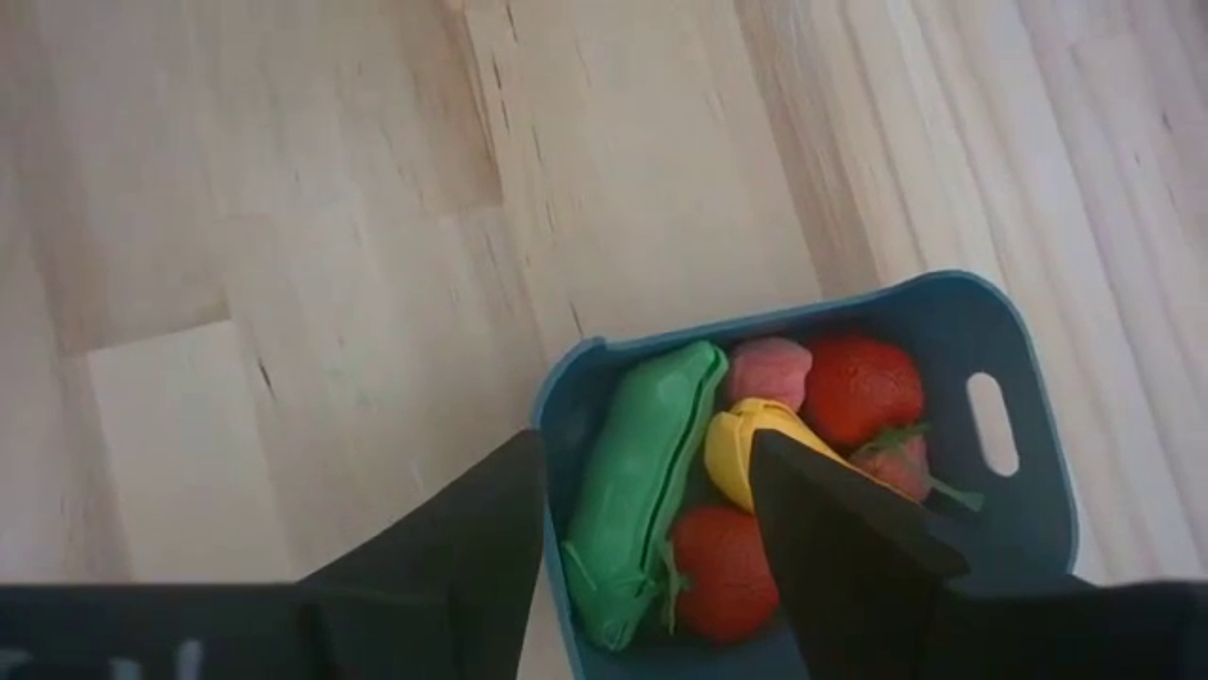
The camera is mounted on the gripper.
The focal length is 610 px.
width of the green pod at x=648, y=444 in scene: 3cm
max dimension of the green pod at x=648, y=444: 9cm
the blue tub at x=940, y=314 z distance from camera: 19cm
